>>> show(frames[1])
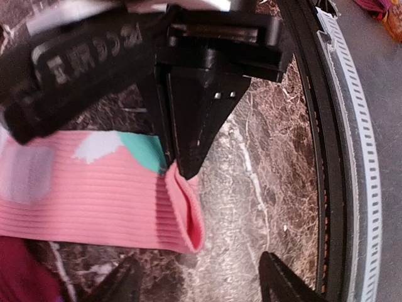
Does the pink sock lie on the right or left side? left
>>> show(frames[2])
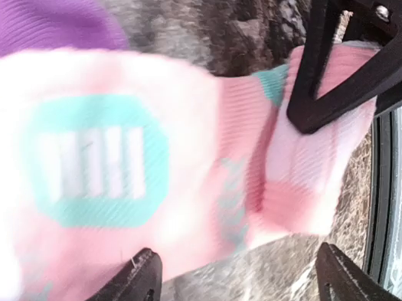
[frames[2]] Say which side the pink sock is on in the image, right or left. left
